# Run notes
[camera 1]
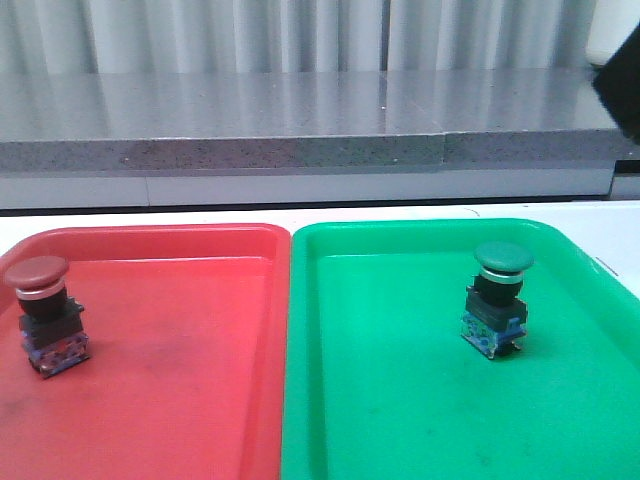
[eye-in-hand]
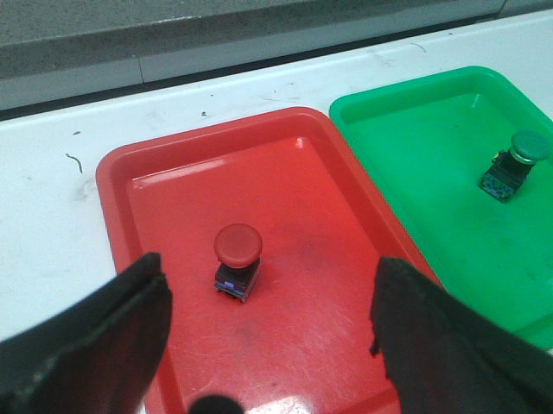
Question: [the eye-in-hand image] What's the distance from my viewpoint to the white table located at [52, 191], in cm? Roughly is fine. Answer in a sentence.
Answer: Its depth is about 44 cm.

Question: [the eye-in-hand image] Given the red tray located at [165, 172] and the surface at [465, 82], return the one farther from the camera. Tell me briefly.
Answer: The surface at [465, 82].

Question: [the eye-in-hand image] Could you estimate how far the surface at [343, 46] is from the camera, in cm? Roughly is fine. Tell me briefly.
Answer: Looks like 62 cm.

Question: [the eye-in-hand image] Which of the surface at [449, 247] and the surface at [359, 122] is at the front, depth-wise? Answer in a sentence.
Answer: The surface at [449, 247] is nearer the lens.

